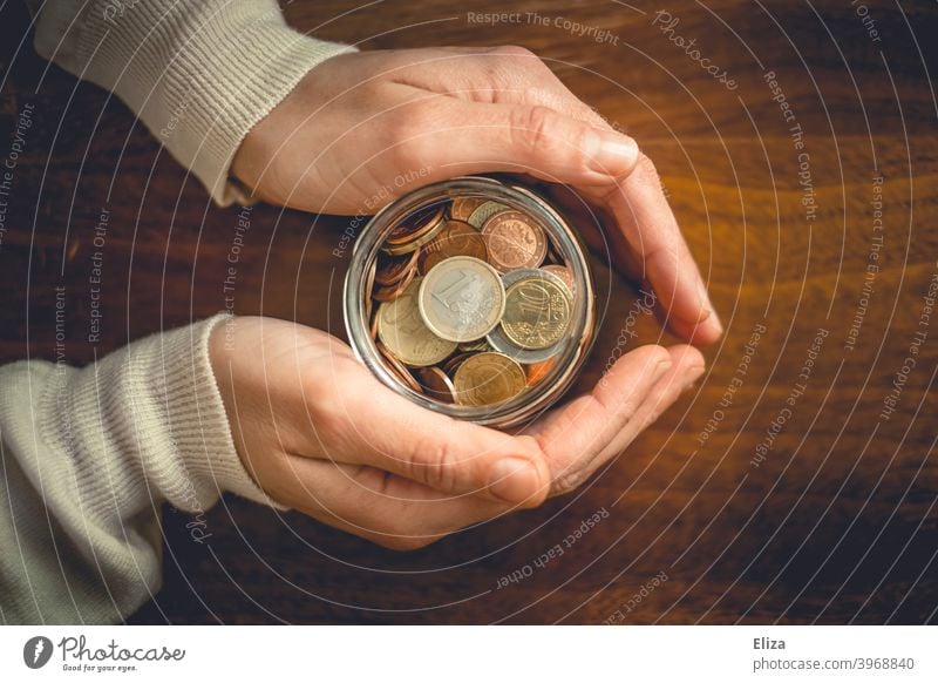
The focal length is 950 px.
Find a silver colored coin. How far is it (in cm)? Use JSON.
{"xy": [461, 298], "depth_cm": 25.5}
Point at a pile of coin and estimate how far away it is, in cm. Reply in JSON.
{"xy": [469, 302], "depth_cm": 25.5}
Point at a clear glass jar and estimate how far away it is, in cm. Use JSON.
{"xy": [559, 247], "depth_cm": 25.9}
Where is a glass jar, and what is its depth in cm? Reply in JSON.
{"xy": [423, 237], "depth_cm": 25.7}
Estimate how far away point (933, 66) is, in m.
0.262
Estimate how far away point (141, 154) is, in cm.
27.4
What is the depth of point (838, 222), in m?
0.263
